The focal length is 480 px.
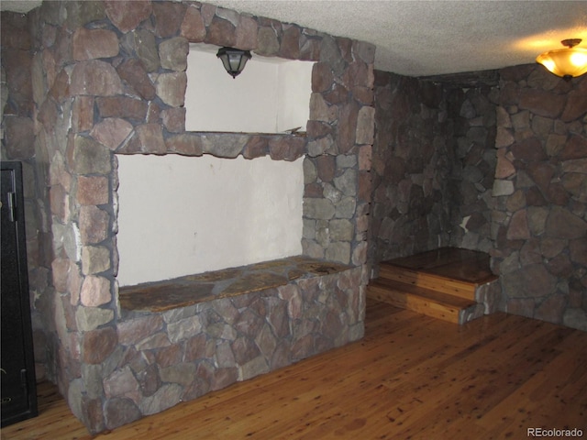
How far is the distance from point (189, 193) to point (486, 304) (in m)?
2.99

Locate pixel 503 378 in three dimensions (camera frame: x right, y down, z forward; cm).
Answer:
(143, 108, 327)

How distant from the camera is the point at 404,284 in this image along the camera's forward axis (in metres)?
4.95

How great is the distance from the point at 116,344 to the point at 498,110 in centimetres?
394

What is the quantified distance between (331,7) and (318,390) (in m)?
2.31

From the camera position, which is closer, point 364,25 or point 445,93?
point 364,25

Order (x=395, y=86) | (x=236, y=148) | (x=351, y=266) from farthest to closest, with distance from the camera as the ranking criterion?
(x=395, y=86) → (x=351, y=266) → (x=236, y=148)

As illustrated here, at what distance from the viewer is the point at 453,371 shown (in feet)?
11.0

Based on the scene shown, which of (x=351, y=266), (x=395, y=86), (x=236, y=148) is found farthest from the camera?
(x=395, y=86)

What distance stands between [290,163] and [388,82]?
1.79 meters

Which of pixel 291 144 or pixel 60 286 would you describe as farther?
pixel 291 144

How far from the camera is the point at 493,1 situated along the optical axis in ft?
8.36

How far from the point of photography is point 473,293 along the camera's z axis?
446 cm

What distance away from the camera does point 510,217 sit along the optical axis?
454cm

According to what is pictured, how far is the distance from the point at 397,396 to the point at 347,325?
2.74 feet

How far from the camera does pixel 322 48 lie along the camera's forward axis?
11.0ft

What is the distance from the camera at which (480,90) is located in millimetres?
5754

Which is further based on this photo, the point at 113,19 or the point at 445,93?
the point at 445,93

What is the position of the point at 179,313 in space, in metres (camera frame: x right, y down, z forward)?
(-0.66, 0.54, 2.75)

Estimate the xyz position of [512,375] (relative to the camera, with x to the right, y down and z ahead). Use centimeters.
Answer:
(152, 108, 331)

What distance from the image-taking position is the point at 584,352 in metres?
3.72

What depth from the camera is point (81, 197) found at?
2391 millimetres

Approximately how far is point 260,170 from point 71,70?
5.47 ft
